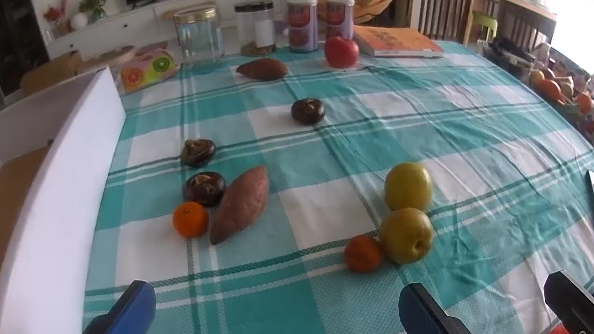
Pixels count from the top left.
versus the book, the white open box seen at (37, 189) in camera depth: closer
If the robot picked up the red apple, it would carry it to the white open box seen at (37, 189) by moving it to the left in the frame.
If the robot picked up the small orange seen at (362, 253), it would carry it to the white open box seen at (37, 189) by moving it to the left in the frame.
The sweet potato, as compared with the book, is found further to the left in the image.
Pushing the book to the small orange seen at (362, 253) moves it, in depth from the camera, closer
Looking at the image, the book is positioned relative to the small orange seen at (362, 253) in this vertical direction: up.
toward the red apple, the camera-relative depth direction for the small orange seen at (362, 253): farther
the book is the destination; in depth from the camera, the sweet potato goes farther
